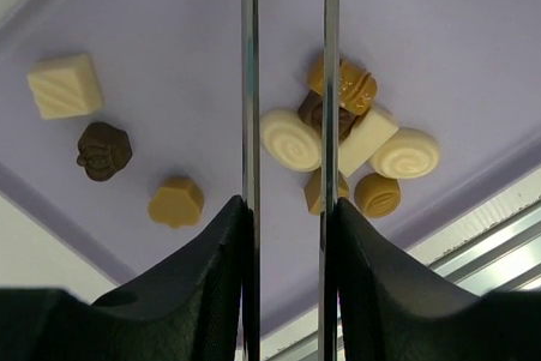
(1) left or right for the lilac tray seen at (503,19)
Solution: right
(2) How far does the camera sit from the lilac tray seen at (503,19) in centimeters?
Solution: 22.3
(3) Should you shift left or right to be lined up with the cream cube seen at (62,83)?
Solution: left
(4) What is the forward (approach-axis) distance from the jaw tips to the cream cube seen at (62,83) in centimeters?
Solution: 7.9
